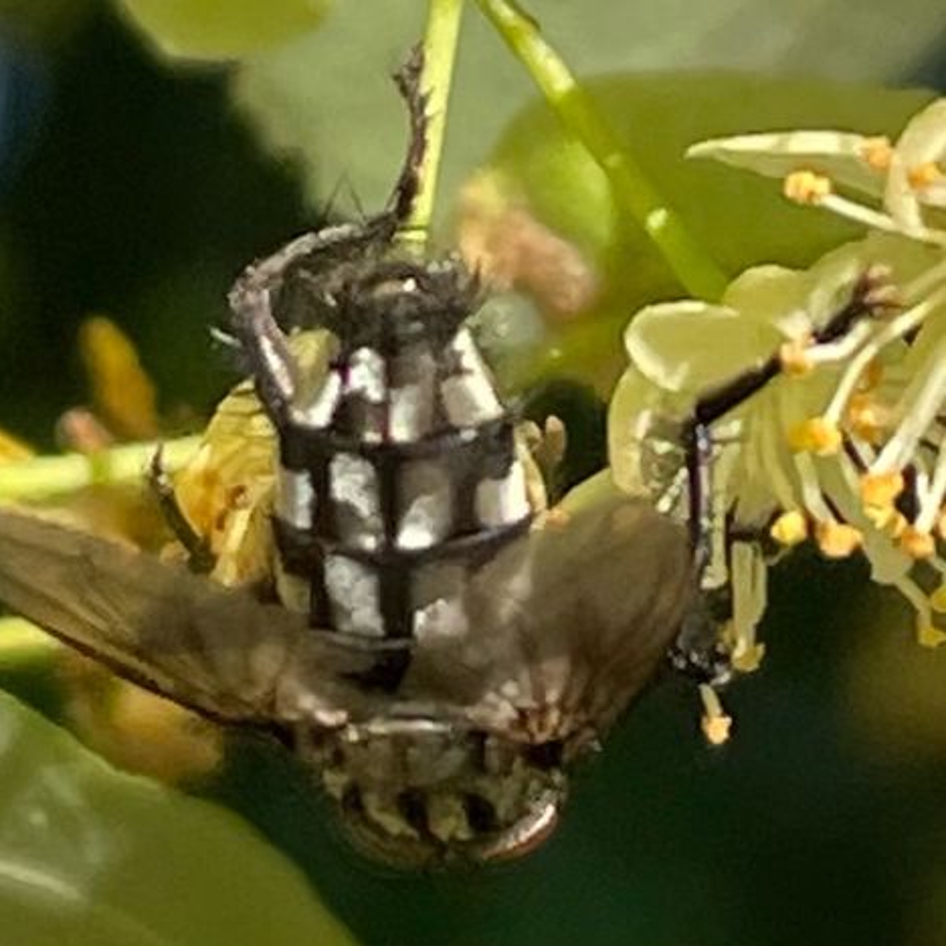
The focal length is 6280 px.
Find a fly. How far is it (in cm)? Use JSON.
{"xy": [383, 566], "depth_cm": 12.5}
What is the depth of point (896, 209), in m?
0.130
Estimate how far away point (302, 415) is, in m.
0.126
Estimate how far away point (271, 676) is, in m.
0.124
